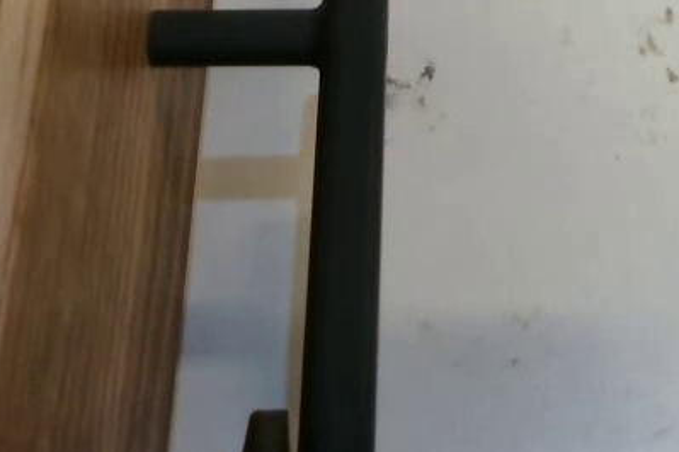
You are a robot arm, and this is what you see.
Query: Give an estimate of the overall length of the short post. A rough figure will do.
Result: approx. 39mm
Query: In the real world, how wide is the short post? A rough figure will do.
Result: approx. 12mm
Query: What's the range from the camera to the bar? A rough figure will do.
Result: approx. 208mm
